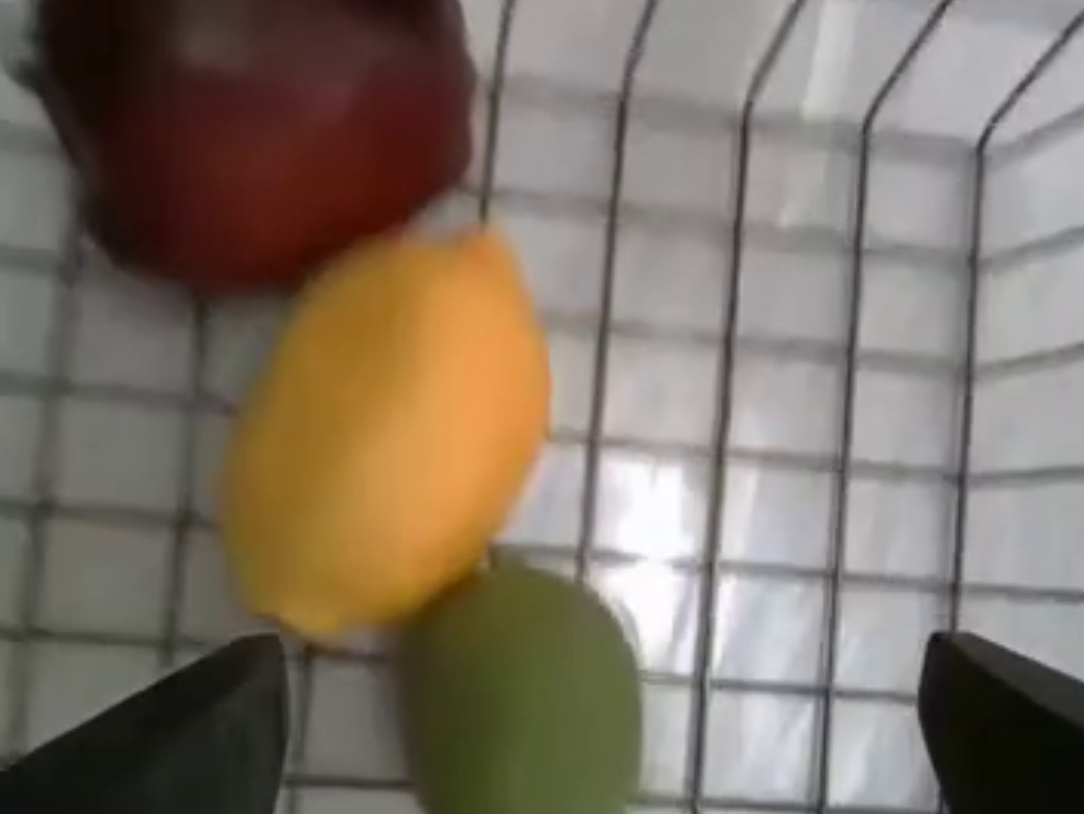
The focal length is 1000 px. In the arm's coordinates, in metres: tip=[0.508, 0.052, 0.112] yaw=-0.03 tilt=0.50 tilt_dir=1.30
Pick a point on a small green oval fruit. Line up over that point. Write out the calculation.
Small green oval fruit: pixel (523, 711)
Where the gripper would land: (520, 663)
Error right in the picture ≈ 0.001 m
Error up in the picture ≈ -0.008 m
Picture right, in the arm's axes = (cos(yaw), sin(yaw)) = (cos(-0.03), sin(-0.03)) = (1.000, -0.030)
Picture up, in the arm's axes = (-sin(yaw), cos(yaw)) = (0.030, 1.000)
Move = error right × picture right + error up × picture up = 0.001 × (1.000, -0.030) + (-0.008) × (0.030, 1.000) = (0.001, -0.008) m
Target = tip + move = (0.508, 0.052) + (0.001, -0.008) = (0.509, 0.044) m
Length of the move = √(0.001² + (-0.008)²) = 0.008 m
Lined up already (within 0.02 m)? 0.008 < 0.02, so yes
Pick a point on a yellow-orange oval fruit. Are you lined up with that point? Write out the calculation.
Yellow-orange oval fruit: pixel (388, 419)
Where the gripper would land: (520, 663)
Error right in the picture ≈ -0.024 m
Error up in the picture ≈ 0.041 m
Picture right, in the arm's axes = (cos(yaw), sin(yaw)) = (cos(-0.03), sin(-0.03)) = (1.000, -0.030)
Picture up, in the arm's axes = (-sin(yaw), cos(yaw)) = (0.030, 1.000)
Move = error right × picture right + error up × picture up = -0.024 × (1.000, -0.030) + 0.041 × (0.030, 1.000) = (-0.023, 0.042) m
Target = tip + move = (0.508, 0.052) + (-0.023, 0.042) = (0.485, 0.094) m
Length of the move = √((-0.023)² + 0.042²) = 0.048 m
Lined up (within 0.02 m)? 0.048 ≥ 0.02, so no
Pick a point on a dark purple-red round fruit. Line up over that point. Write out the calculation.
Dark purple-red round fruit: pixel (256, 93)
Where the gripper would land: (520, 663)
Error right in the picture ≈ -0.046 m
Error up in the picture ≈ 0.091 m
Picture right, in the arm's axes = (cos(yaw), sin(yaw)) = (cos(-0.03), sin(-0.03)) = (1.000, -0.030)
Picture up, in the arm's axes = (-sin(yaw), cos(yaw)) = (0.030, 1.000)
Move = error right × picture right + error up × picture up = -0.046 × (1.000, -0.030) + 0.091 × (0.030, 1.000) = (-0.043, 0.092) m
Target = tip + move = (0.508, 0.052) + (-0.043, 0.092) = (0.465, 0.144) m
Length of the move = √((-0.043)² + 0.092²) = 0.102 m
Lined up already (within 0.02 m)? 0.102 ≥ 0.02, so no
